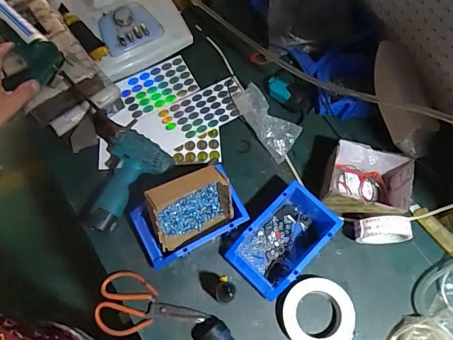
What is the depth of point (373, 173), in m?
0.718
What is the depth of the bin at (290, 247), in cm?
72.5
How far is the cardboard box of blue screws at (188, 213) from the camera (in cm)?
69.4
